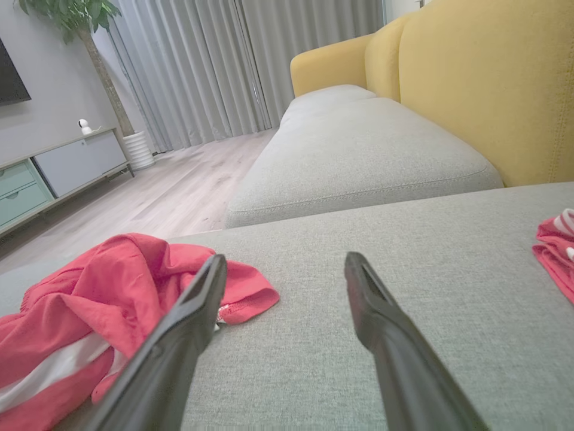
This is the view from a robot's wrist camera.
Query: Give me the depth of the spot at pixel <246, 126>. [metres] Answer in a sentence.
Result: Along the camera's viewing axis, the spot at pixel <246, 126> is 3.67 meters out.
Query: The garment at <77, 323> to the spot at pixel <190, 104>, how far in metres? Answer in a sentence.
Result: Going straight from the garment at <77, 323> to the spot at pixel <190, 104> covers 3.86 meters.
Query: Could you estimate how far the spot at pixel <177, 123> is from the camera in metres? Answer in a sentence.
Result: Measured from the camera, the spot at pixel <177, 123> is 3.76 meters away.
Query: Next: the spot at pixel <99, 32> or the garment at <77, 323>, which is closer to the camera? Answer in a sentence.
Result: Of the spot at pixel <99, 32> and the garment at <77, 323>, the camera is closer to the garment at <77, 323>.
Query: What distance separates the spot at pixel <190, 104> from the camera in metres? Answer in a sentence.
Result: The distance from the camera to the spot at pixel <190, 104> is 3.64 meters.
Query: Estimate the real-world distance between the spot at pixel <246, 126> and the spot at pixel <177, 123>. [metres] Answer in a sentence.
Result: The spot at pixel <246, 126> and the spot at pixel <177, 123> sit about 0.88 meters from each other.
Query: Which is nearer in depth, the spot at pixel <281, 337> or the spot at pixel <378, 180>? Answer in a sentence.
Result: Of the spot at pixel <281, 337> and the spot at pixel <378, 180>, nearest the camera position is the spot at pixel <281, 337>.
